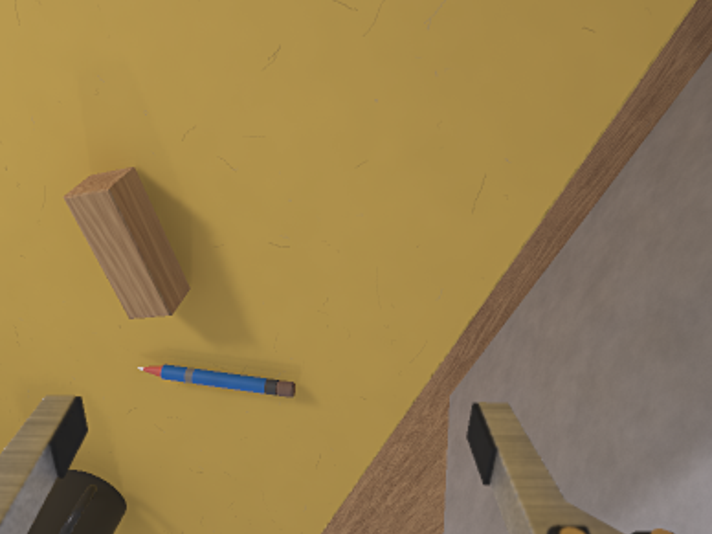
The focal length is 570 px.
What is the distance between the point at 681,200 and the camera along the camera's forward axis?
89.5 centimetres

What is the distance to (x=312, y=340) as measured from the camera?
0.42 meters

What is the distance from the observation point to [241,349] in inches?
17.40

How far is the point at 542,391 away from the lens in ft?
3.46

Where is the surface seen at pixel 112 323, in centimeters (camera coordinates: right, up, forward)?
(-20.2, -4.8, 45.1)

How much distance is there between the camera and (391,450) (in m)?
1.68

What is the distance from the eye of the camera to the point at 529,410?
1.07 m

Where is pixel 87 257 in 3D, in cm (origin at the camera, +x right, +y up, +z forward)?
(-20.6, 0.6, 41.6)

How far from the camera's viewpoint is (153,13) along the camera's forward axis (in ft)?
1.01

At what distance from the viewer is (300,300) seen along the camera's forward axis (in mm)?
404

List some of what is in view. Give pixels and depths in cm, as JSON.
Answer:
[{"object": "block", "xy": [129, 243], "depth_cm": 35.6}, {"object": "marker", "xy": [222, 380], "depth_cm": 45.0}]
